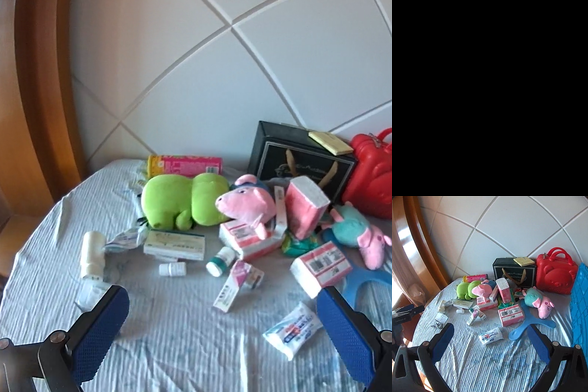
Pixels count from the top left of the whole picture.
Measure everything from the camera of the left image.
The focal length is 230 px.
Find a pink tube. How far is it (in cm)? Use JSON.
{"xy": [187, 163], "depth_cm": 60.9}
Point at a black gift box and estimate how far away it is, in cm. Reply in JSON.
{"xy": [297, 160], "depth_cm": 56.2}
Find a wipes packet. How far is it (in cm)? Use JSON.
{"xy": [292, 329], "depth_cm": 37.6}
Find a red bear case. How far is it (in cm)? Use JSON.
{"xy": [383, 178], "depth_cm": 53.5}
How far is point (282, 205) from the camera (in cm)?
49.4
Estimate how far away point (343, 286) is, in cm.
47.1
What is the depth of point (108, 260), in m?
0.440
